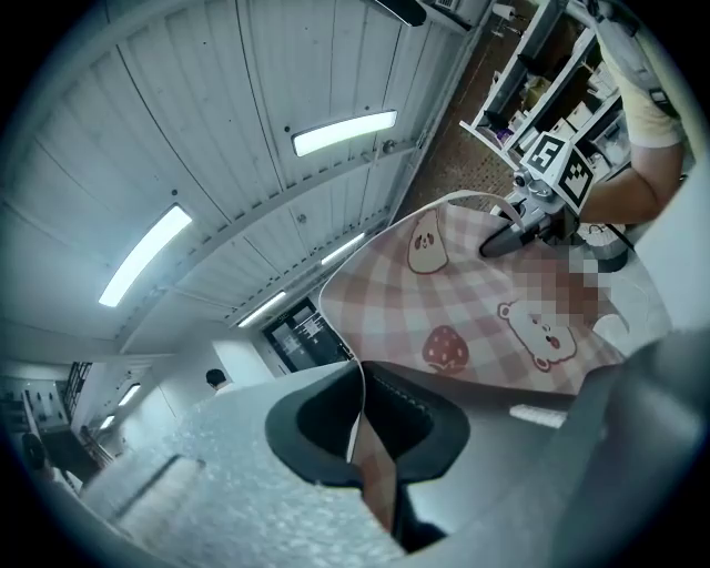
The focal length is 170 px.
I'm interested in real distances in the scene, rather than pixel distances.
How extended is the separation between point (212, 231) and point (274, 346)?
381.3 cm

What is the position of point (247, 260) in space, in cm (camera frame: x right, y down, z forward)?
(-171.1, -30.0, 236.3)

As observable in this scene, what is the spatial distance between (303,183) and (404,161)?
2.075 meters

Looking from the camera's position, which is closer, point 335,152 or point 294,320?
point 335,152

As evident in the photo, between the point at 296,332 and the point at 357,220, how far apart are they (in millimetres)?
3482

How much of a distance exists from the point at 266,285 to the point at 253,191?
236.1cm

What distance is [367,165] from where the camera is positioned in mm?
2133

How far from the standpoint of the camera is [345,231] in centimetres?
390.0

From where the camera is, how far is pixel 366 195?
10.306ft

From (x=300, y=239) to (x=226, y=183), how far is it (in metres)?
1.715

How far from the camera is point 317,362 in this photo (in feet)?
14.298

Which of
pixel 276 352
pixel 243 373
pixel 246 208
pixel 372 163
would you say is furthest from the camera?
pixel 276 352

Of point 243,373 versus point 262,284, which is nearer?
point 243,373

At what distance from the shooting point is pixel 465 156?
1.901 m

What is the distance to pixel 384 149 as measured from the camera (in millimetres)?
1751

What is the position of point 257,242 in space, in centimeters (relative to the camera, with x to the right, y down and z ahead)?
(-144.1, -54.0, 221.7)

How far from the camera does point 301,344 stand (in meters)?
4.427

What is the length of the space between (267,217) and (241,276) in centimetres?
140.5

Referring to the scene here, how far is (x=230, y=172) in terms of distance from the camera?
116.6 cm

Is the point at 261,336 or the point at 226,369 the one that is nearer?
the point at 226,369

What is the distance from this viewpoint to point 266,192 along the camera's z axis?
1.657 metres

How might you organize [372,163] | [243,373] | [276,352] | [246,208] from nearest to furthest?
[246,208] → [372,163] → [243,373] → [276,352]

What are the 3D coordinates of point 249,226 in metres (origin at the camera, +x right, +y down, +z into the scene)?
(-1.206, -0.590, 1.648)
